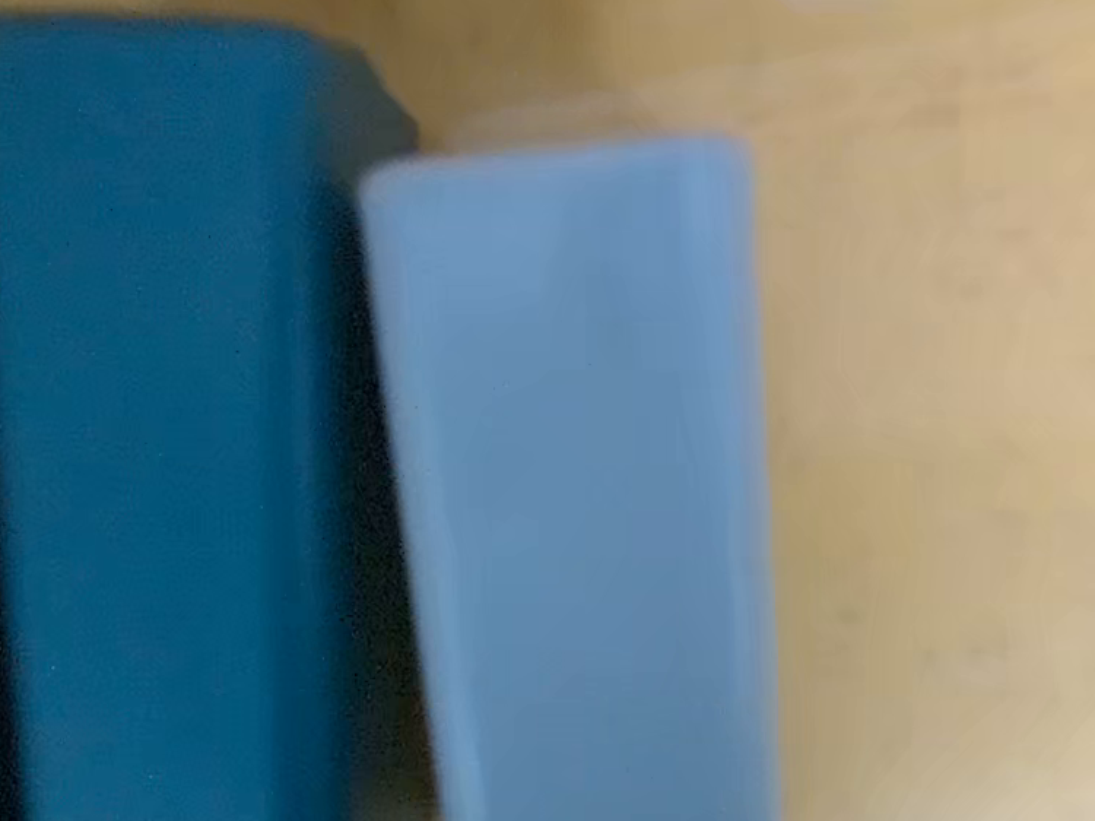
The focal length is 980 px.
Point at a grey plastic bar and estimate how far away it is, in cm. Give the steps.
Location: (597, 655)
Endpoints: (441, 795), (778, 777)
Size in pixels = √((778 − 441)² + (795 − 777)²) = 337 px
Real size ≈ 2.5 cm
Depth = focal length × real size / size in pixels = 980 × 2.5 / 337 = 7.3 cm
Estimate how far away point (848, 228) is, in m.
0.096
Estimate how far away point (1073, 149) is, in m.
0.094
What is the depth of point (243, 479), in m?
0.071
